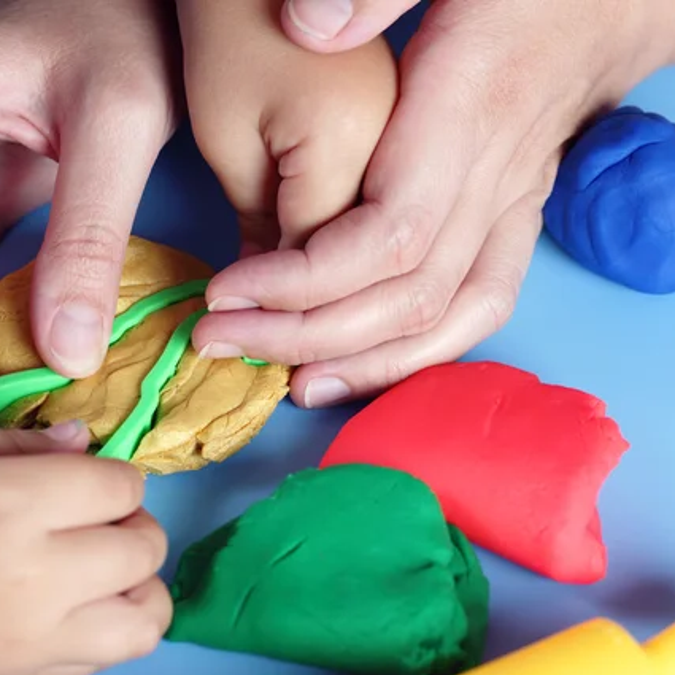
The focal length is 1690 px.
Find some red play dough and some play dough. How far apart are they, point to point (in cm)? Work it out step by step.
Red play dough: pixel (499, 461), depth ≈ 35.3 cm
Play dough: pixel (339, 580), depth ≈ 33.4 cm
Difference in the image plane ≈ 4.2 cm
Depth difference = 35.3 - 33.4 = 1.9 cm
Straight-line distance = √(difference in the image plane² + depth difference²) = √(4.2² + 1.9²) = 4.6 cm
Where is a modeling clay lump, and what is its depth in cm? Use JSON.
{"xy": [131, 377], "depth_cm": 37.8}
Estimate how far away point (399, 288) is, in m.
0.386
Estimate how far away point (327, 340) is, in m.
0.383
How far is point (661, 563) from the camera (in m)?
0.353
